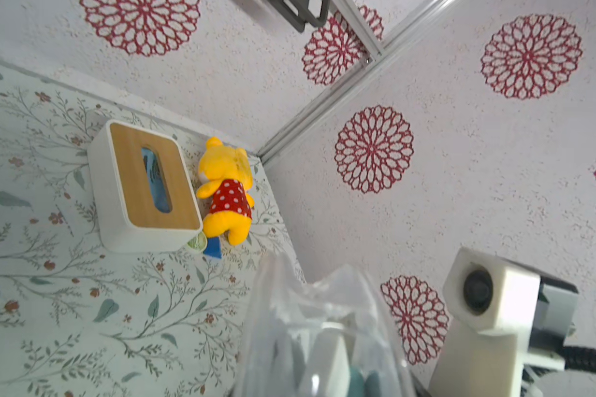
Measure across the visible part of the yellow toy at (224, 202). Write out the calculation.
Physical span: about 16.6 cm
Edges: (222, 233), (229, 147)
Span in the image = sqrt((229 - 222)^2 + (233 - 147)^2) = 86 px
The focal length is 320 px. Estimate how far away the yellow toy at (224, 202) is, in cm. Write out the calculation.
Distance = focal length * physical span / span in the image = 320 * 16.6 / 86 = 61.8 cm
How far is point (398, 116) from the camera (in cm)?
78.2
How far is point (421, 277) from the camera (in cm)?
72.1
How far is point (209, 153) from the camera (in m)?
0.647
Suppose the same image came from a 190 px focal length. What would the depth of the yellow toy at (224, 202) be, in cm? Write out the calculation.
Distance = focal length * physical span / span in the image = 190 * 16.6 / 86 = 36.7 cm
